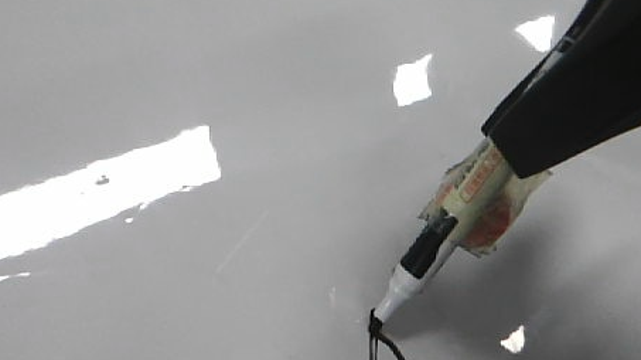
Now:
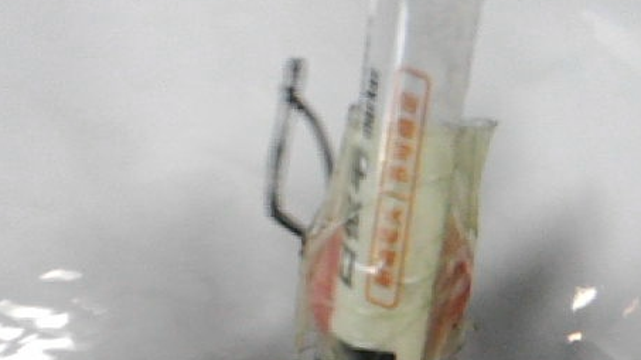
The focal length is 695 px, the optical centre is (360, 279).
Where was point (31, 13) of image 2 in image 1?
[220, 341]
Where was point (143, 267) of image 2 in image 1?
out of view
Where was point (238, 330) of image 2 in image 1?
out of view
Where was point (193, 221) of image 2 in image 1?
out of view
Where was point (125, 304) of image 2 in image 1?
out of view
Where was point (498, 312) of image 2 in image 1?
out of view
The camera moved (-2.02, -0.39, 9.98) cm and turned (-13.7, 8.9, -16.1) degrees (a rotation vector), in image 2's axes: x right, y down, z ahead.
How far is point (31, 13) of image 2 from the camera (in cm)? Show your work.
Match in image 1: (220, 341)
Lens distortion: small
Without the rotation = (220, 341) rotated by (13.7, -8.9, 16.1) degrees = (113, 115)
Parallax in y = 115 - 13 = 102 px
Pixels from centre = 115 - 279 = -164 px
Depth = (focal length * move down - pixels from centre * move ahead) / parallax = (695 * (-0.39) - (-164) * 9.98) / 102 = (-271.05 - (-1636.72)) / 102 = 1365.67 / 102 = 13.4 cm
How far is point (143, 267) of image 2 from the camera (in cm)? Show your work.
Match in image 1: out of view, so can't triangulate
Depth: about 14.9 cm
